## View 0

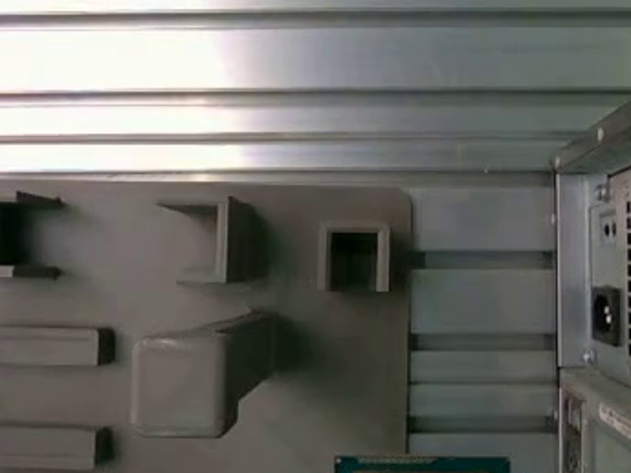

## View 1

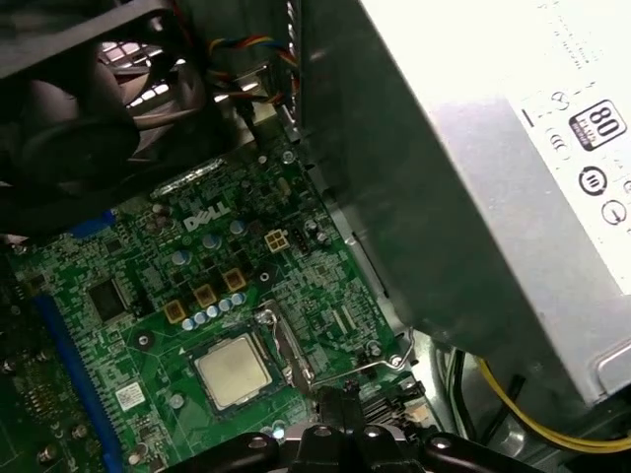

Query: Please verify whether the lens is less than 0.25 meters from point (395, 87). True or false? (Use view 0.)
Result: False
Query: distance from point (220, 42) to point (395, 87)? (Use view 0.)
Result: Roughly 0.090 meters.
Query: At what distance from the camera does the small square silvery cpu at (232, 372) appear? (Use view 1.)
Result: Close to 0.210 meters.
